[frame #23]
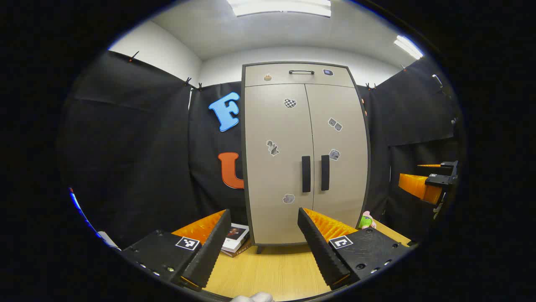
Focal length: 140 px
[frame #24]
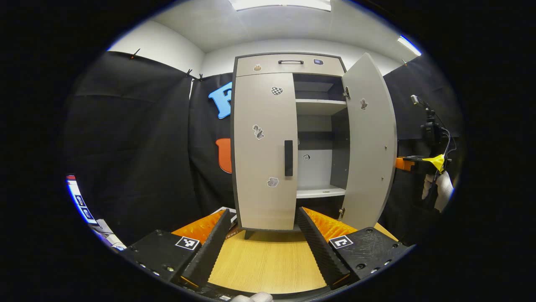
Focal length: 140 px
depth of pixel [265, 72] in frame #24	19 in.
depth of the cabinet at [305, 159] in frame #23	18 in.
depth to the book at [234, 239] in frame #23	23 in.
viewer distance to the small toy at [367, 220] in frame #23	21 in.
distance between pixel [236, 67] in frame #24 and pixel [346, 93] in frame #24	20 in.
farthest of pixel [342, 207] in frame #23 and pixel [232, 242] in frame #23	Pixel [232, 242] in frame #23.
